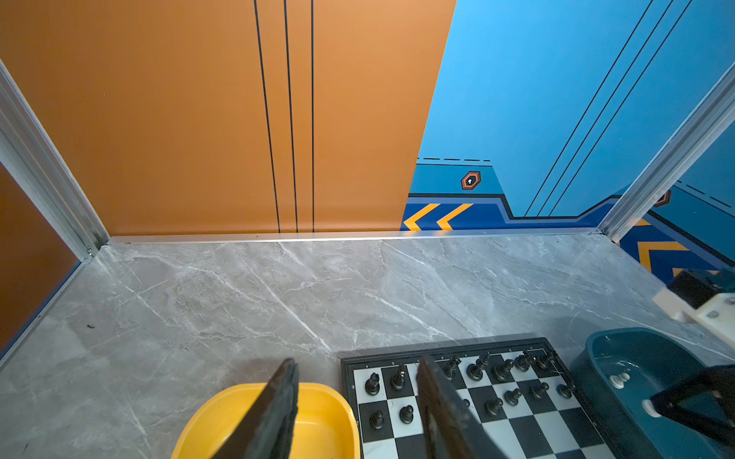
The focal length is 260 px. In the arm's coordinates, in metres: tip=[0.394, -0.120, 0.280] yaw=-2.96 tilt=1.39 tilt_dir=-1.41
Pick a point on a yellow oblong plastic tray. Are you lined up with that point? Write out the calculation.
Yellow oblong plastic tray: pixel (325, 429)
Spot straight below the gripper: below the picture
Error right in the picture: about -0.003 m
Error up in the picture: about 0.057 m
Picture right, in the arm's axes = (cos(yaw), sin(yaw)) = (cos(-2.96), sin(-2.96)) = (-0.984, -0.181)
Picture up, in the arm's axes = (-sin(yaw), cos(yaw)) = (0.181, -0.984)
Move = error right * picture right + error up * picture up = -0.003 * (-0.984, -0.181) + 0.057 * (0.181, -0.984) = (0.013, -0.056) m
Target = tip + move = (0.394, -0.120) + (0.013, -0.056) = (0.407, -0.176) m
Distance to move = sqrt(0.013^2 + (-0.056)^2) = 0.057 m
Lined up (within 0.02 m)? 0.057 >= 0.02, so no
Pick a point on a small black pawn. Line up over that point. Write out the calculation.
Small black pawn: pixel (373, 383)
Spot straight below the gripper: below the picture
Error right in the picture: about 0.049 m
Error up in the picture: about 0.092 m
Picture right, in the arm's axes = (cos(yaw), sin(yaw)) = (cos(-2.96), sin(-2.96)) = (-0.984, -0.181)
Picture up, in the arm's axes = (-sin(yaw), cos(yaw)) = (0.181, -0.984)
Move = error right * picture right + error up * picture up = 0.049 * (-0.984, -0.181) + 0.092 * (0.181, -0.984) = (-0.032, -0.099) m
Target = tip + move = (0.394, -0.120) + (-0.032, -0.099) = (0.362, -0.219) m
Distance to move = sqrt((-0.032)^2 + (-0.099)^2) = 0.104 m
Lined up to begin with (within 0.02 m)? 0.104 >= 0.02, so no
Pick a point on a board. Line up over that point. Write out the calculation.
Board: pixel (547, 427)
Spot straight below the gripper: below the picture
Error right in the picture: about 0.260 m
Error up in the picture: about 0.060 m
Picture right, in the arm's axes = (cos(yaw), sin(yaw)) = (cos(-2.96), sin(-2.96)) = (-0.984, -0.181)
Picture up, in the arm's axes = (-sin(yaw), cos(yaw)) = (0.181, -0.984)
Move = error right * picture right + error up * picture up = 0.260 * (-0.984, -0.181) + 0.060 * (0.181, -0.984) = (-0.245, -0.106) m
Target = tip + move = (0.394, -0.120) + (-0.245, -0.106) = (0.149, -0.226) m
Distance to move = sqrt((-0.245)^2 + (-0.106)^2) = 0.267 m
Lined up to begin with (within 0.02 m)? 0.267 >= 0.02, so no
